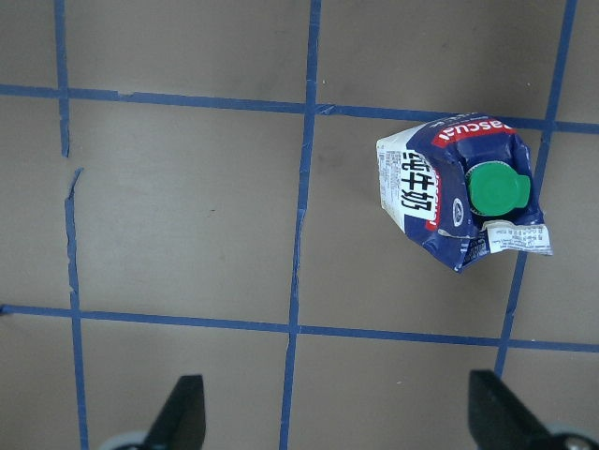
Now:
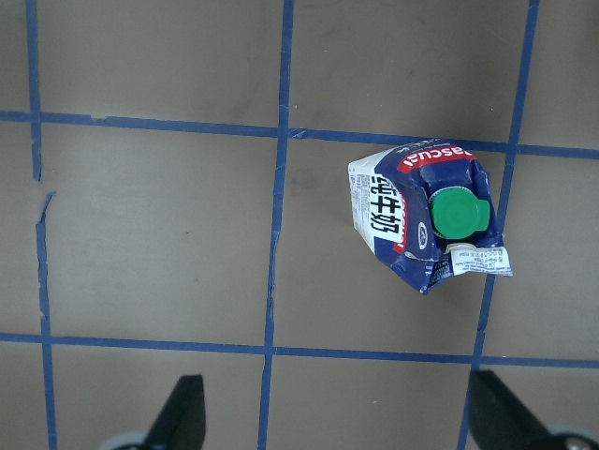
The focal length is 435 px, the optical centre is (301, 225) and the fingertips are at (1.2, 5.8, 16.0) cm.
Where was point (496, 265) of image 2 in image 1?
[535, 243]
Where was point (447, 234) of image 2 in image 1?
[484, 210]
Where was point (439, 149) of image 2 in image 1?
[476, 123]
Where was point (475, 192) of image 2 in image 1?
[515, 167]
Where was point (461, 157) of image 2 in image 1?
[500, 130]
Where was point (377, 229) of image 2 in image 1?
[408, 206]
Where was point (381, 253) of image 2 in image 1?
[411, 231]
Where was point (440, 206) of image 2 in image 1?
[477, 182]
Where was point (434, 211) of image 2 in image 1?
[471, 187]
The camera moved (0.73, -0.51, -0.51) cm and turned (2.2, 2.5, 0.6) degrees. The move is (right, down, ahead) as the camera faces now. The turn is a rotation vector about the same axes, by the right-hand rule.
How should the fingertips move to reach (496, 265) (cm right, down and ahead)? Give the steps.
In image 1: (535, 243)
Lens distortion: small
Corrected for the turn = (535, 243) rotated by (-2.2, -2.5, -0.6) degrees = (512, 257)
Shift in x = 512 - 496 = 16 px
Pixels from centre = 512 - 301 = 211 px
Depth = (focal length · move right - pixels from centre · move ahead) / shift = (435 · 0.73 - 211 · (-0.51)) / 16 = (317.55 - (-107.61)) / 16 = 425.16 / 16 = 26.6 cm
Right of the camera = (x - centre x) · depth / focal length = (496 - 301) · 26.6 / 435 = 11.9 cm
Down from the camera = (y - centre y) · depth / focal length = (265 - 225) · 26.6 / 435 = 2.4 cm
From the fingertips = (right, down, depth) - fingertips = (11.9, 2.4, 26.6) - (1.2, 5.8, 16.0) = (10.7, -3.4, 10.6) cm
Between the fingers? no
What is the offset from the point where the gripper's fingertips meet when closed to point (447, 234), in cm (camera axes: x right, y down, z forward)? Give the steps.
In image 1: (484, 210)
Lens distortion: small
Corrected for the turn = (484, 210) rotated by (-2.2, -2.5, -0.6) degrees = (462, 225)
Shift in x = 462 - 447 = 15 px
Pixels from centre = 462 - 301 = 161 px
Depth = (focal length · move right - pixels from centre · move ahead) / shift = (435 · 0.73 - 161 · (-0.51)) / 15 = (317.55 - (-82.11)) / 15 = 399.66 / 15 = 26.6 cm
Right of the camera = (x - centre x) · depth / focal length = (447 - 301) · 26.6 / 435 = 8.9 cm
Down from the camera = (y - centre y) · depth / focal length = (234 - 225) · 26.6 / 435 = 0.6 cm
From the fingertips = (right, down, depth) - fingertips = (8.9, 0.6, 26.6) - (1.2, 5.8, 16.0) = (7.7, -5.2, 10.6) cm
Between the fingers? no
